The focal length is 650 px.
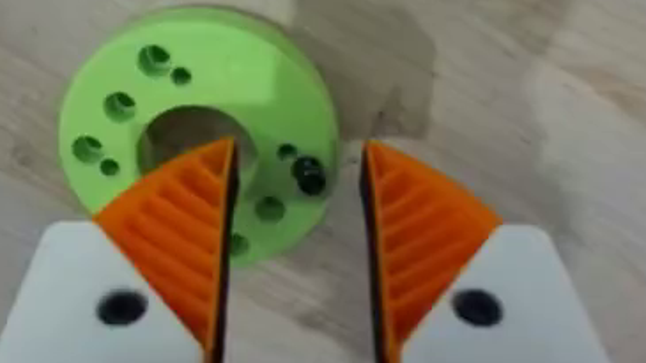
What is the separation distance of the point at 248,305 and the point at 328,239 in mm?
45

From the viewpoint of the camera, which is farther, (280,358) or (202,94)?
(280,358)

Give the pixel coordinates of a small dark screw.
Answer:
[310, 174]

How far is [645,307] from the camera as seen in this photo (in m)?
0.257

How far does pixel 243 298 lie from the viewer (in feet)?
0.838

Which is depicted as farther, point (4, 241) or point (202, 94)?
point (4, 241)

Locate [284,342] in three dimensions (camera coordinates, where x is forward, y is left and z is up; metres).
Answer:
(0.267, 0.016, -0.065)

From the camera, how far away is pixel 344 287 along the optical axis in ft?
0.829

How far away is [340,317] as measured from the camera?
260mm

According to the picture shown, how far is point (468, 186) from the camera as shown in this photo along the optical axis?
22.9cm

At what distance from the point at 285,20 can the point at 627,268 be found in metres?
0.156

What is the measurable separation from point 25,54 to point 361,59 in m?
0.108

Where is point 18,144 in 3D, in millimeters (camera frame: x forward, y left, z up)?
(219, 106, 13)

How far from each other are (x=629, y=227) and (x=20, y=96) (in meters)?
0.216

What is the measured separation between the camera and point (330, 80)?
0.207m

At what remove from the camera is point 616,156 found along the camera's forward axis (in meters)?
0.223

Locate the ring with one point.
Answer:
[197, 128]

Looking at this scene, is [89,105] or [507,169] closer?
[89,105]

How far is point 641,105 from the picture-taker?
0.700 feet
